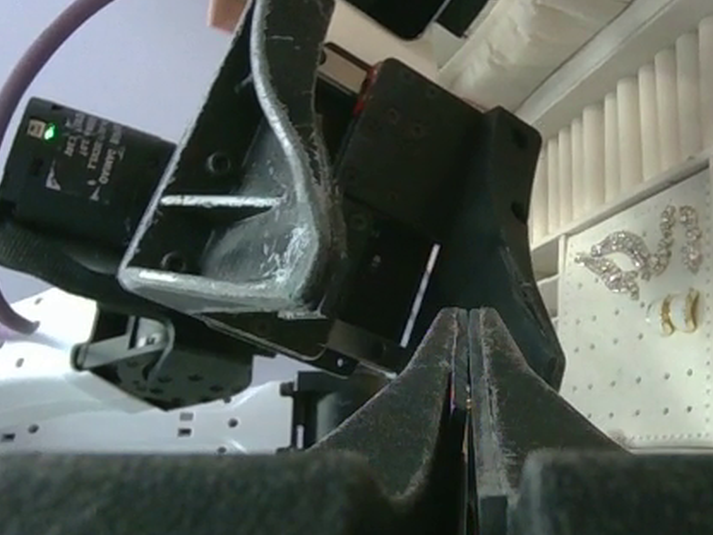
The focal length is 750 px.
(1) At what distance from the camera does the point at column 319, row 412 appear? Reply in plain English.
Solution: Roughly 49.3 cm.
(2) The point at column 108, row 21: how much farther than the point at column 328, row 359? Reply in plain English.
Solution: I'd say 44.0 cm.
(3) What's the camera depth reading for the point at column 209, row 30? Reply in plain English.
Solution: The depth is 69.0 cm.
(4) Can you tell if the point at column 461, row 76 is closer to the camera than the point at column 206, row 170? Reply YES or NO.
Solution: NO
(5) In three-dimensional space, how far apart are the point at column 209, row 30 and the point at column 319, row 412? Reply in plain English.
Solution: Looks like 37.9 cm.
